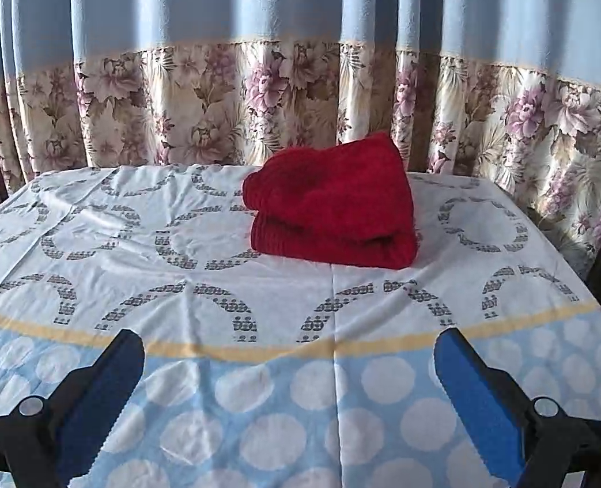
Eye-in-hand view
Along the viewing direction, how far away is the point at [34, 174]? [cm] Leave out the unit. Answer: 78.5
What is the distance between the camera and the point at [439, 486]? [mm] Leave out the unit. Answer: 196
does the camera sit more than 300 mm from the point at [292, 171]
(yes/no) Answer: Yes
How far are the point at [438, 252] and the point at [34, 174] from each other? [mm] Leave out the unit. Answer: 1010
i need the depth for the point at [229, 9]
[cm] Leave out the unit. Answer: 66.2
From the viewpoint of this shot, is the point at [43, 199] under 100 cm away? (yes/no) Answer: Yes
